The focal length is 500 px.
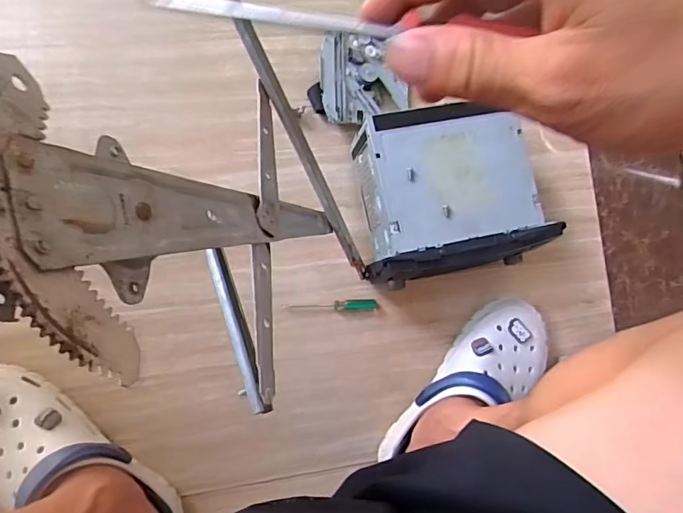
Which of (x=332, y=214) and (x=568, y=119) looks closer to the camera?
(x=568, y=119)

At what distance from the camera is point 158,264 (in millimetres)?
591

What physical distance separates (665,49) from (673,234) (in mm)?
616

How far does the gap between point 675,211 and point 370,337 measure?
0.437 m

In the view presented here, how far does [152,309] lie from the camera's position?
1.949 ft

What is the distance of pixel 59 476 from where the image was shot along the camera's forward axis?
47.8 centimetres

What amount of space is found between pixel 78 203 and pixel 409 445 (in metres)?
0.460

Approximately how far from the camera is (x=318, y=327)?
0.623 meters

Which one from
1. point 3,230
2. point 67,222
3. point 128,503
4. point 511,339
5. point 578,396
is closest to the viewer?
point 3,230

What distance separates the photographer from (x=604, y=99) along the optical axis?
16.0 cm

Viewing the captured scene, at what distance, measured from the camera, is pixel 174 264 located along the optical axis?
595 mm

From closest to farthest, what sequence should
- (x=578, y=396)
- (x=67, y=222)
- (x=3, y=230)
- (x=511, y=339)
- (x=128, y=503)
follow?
(x=3, y=230), (x=67, y=222), (x=578, y=396), (x=128, y=503), (x=511, y=339)

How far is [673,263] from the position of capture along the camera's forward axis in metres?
0.656

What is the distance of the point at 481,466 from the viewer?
1.177 ft

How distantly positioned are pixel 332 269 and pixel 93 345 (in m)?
0.388

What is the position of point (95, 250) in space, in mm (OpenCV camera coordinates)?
(-133, -3, 267)

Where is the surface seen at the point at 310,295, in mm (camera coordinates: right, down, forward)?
(-38, 48, 623)

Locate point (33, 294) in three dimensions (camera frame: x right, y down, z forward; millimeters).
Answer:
(-141, 17, 226)

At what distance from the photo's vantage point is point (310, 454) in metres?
0.608

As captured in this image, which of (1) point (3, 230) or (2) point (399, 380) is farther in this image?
(2) point (399, 380)

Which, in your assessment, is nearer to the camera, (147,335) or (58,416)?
(58,416)

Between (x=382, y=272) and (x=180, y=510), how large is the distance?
0.353 metres

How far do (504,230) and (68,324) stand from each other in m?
0.438
